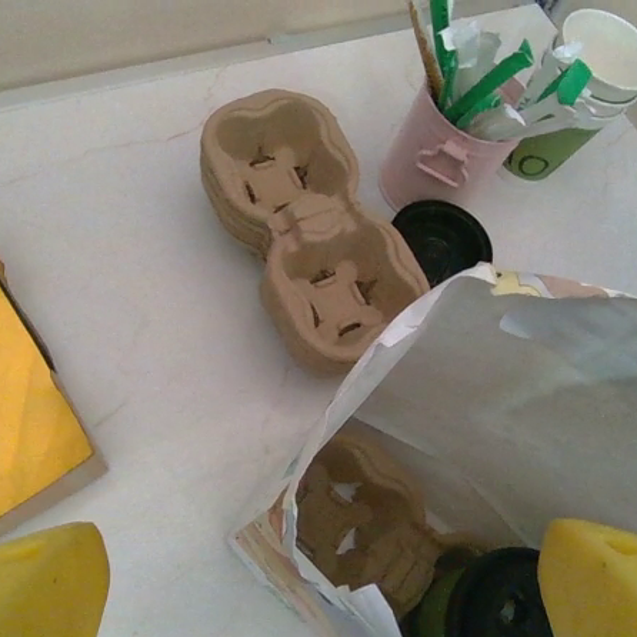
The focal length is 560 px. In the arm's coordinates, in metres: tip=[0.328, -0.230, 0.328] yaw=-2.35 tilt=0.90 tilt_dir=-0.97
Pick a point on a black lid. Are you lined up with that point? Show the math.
Black lid: pixel (447, 242)
Spot straight below the gripper: (213, 588)
Offset right in the image: about 0.179 m
Offset up in the image: about 0.275 m
Image right, in the arm's axes = (cos(yaw), sin(yaw)) = (cos(-2.35), sin(-2.35)) = (-0.703, -0.711)
Image up, in the arm's axes = (-sin(yaw), cos(yaw)) = (0.711, -0.703)
Move = offset right * image right + offset up * image up = 0.179 * (-0.703, -0.711) + 0.275 * (0.711, -0.703) = (0.070, -0.321) m
Target = tip + move = (0.328, -0.230) + (0.070, -0.321) = (0.398, -0.551) m
Distance to move = sqrt(0.070^2 + (-0.321)^2) = 0.329 m
Lined up (within 0.02 m)? 0.329 >= 0.02, so no
